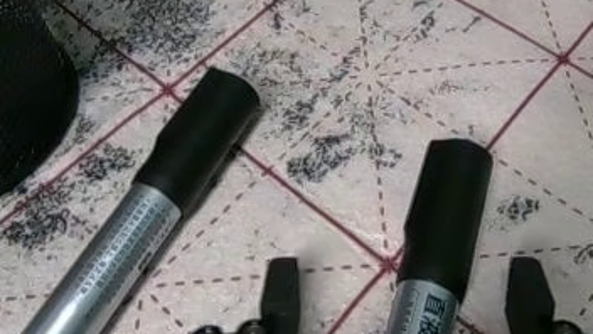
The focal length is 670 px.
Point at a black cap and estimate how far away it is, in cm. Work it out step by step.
Location: (442, 223)
Edge pixels: (410, 209), (479, 224)
Apparent span = sqrt((479 - 410)^2 + (224 - 209)^2) = 71 px
Real span ≈ 2.0 cm
Depth = focal length * real span / apparent span = 670 * 2.0 / 71 = 18.9 cm
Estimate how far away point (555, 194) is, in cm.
20.2
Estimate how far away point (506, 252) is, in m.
0.19
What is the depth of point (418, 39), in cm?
24.3
